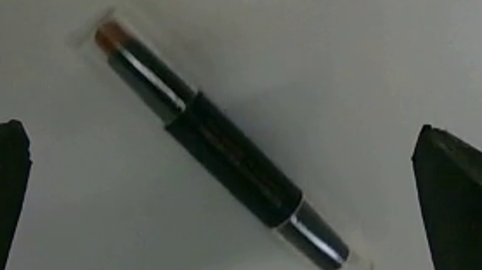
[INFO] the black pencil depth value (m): 0.211
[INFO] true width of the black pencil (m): 0.016
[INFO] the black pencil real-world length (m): 0.113
